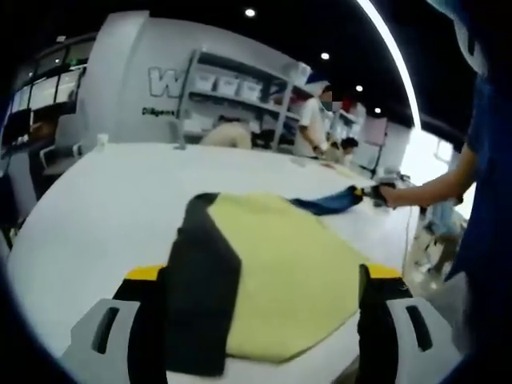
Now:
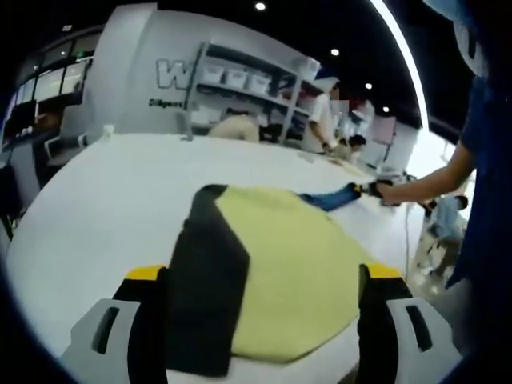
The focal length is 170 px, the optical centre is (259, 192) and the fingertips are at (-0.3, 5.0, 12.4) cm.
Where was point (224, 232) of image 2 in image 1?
[216, 239]
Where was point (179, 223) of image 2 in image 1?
[173, 231]
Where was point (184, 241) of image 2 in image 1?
[178, 248]
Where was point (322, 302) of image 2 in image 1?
[315, 304]
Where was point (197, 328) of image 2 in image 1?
[193, 329]
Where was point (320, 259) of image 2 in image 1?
[313, 263]
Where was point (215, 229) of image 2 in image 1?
[208, 236]
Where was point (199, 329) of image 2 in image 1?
[195, 331]
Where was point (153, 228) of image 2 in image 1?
[148, 236]
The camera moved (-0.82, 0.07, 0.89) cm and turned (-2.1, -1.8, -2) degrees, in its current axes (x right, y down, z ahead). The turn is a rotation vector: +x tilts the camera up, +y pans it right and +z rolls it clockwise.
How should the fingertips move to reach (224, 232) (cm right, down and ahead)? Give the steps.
Same point in image 1: (216, 239)
Lens distortion: small
Corrected for the turn = (216, 239) rotated by (2.1, 1.8, 2) degrees = (221, 231)
Parallax in x = 221 - 224 = -3 px, too small to triangulate
Estimated depth: about 29.4 cm
Right of the camera: about -6.3 cm
Down from the camera: about 7.0 cm
Offset = (right, down, depth) - fingertips = (-6.3, 7.0, 29.4) - (-0.3, 5.0, 12.4) = (-6.0, 2.0, 17.0) cm
Is that point where the fingertips would close? no
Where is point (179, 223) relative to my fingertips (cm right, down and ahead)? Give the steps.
Same point in image 1: (173, 231)
Lens distortion: too large to triangulate
Estimated depth: about 28.9 cm
Right of the camera: about -15.0 cm
Down from the camera: about 5.7 cm
Offset = (right, down, depth) - fingertips = (-15.0, 5.7, 28.9) - (-0.3, 5.0, 12.4) = (-14.7, 0.7, 16.5) cm
Is that point where the fingertips would close? no
